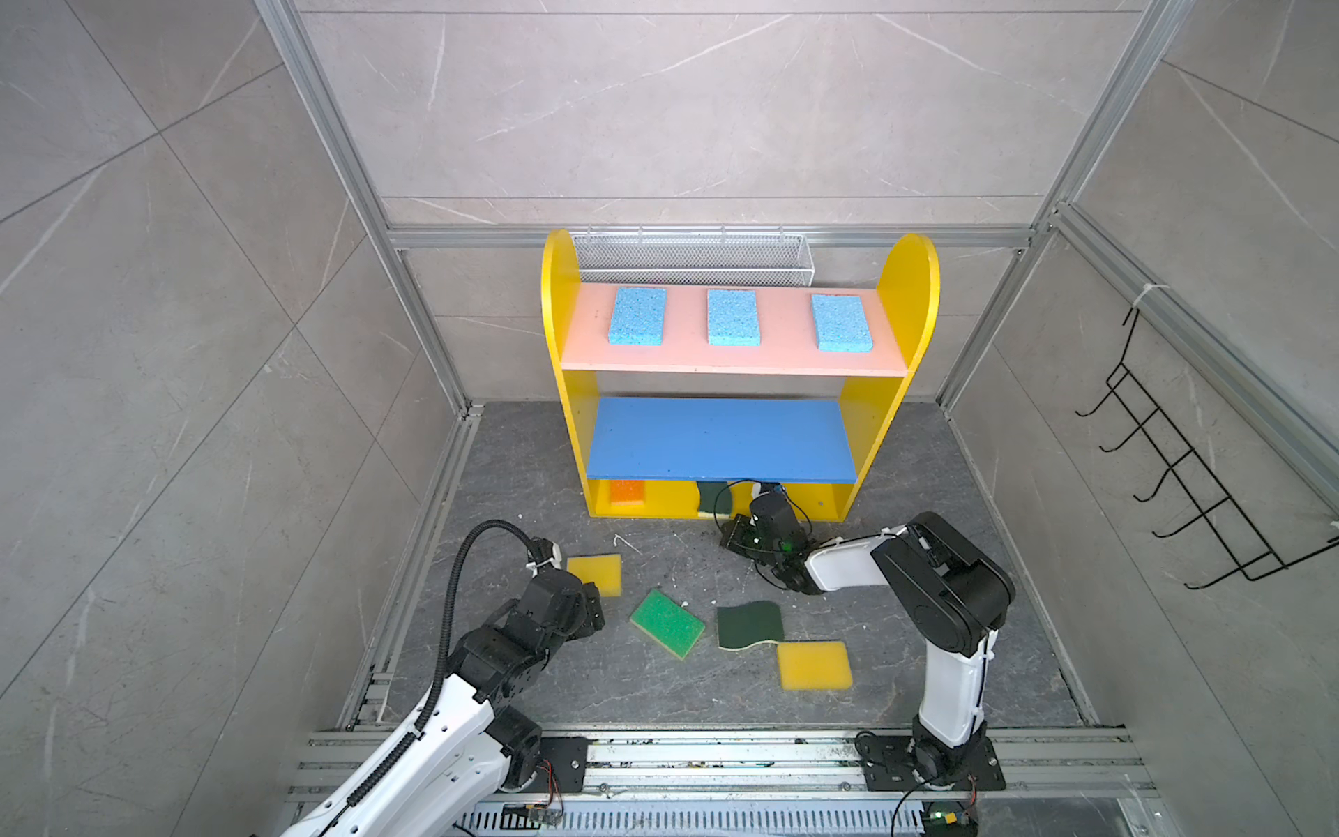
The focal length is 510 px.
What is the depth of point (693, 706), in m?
0.81
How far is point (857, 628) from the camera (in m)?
0.89
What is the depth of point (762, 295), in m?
0.81
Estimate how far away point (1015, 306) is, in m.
1.03
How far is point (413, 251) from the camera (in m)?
0.96
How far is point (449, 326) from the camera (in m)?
1.11
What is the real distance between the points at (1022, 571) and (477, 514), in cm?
110.0
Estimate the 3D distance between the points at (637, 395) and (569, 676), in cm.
63.8
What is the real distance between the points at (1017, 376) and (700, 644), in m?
0.83
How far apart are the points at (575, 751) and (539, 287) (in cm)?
67.3
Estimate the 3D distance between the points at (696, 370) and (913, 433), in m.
0.70
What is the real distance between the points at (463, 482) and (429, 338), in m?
0.31
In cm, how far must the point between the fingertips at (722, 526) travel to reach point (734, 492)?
8.4
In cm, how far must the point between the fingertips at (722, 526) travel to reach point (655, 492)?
15.5
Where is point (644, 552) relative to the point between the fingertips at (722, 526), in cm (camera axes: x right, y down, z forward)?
-15.2, 4.8, -1.7
